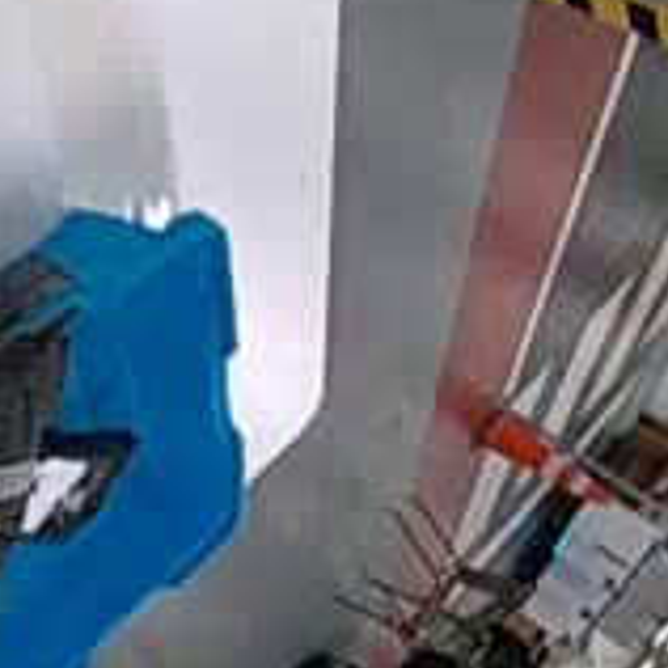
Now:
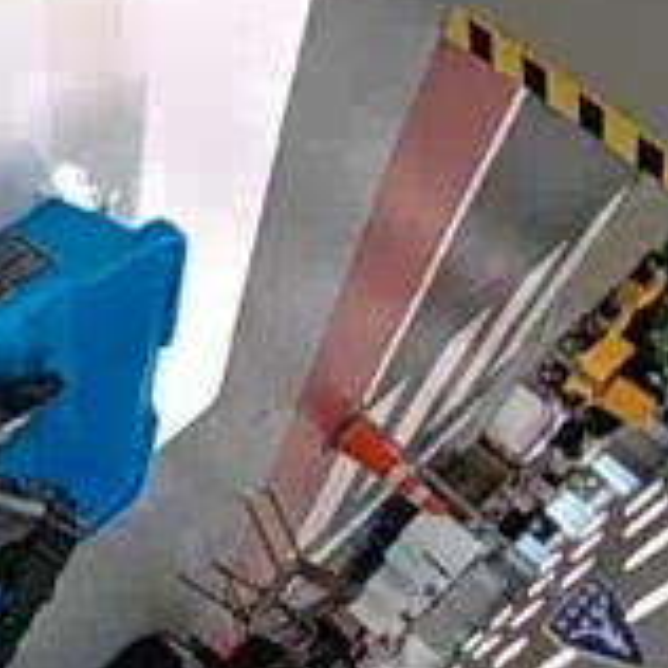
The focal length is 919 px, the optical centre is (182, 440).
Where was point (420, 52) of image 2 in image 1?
[512, 21]
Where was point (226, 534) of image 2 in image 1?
[376, 548]
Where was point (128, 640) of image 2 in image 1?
[293, 664]
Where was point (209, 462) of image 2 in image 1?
[344, 477]
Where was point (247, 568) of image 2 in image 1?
[404, 580]
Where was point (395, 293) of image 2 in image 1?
[523, 276]
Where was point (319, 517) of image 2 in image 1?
[474, 520]
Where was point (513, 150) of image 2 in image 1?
[631, 104]
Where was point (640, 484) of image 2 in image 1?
out of view
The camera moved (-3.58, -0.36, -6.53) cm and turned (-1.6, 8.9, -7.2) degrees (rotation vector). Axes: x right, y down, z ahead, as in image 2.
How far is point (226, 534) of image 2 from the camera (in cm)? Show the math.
Same point in image 1: (376, 548)
Lens distortion: small
With the camera's turn undone = (376, 548) rotated by (1.6, -8.9, 7.2) degrees = (217, 534)
Disparity in x = 217 - 226 = -9 px, too small to triangulate
Estimated depth: about 506.8 cm
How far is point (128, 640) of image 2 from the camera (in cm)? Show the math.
Same point in image 1: (293, 664)
Lens distortion: small
With the camera's turn undone = (293, 664) rotated by (1.6, -8.9, 7.2) degrees = (123, 639)
Disparity in x = 123 - 128 = -5 px, too small to triangulate
Estimated depth: about 508.3 cm
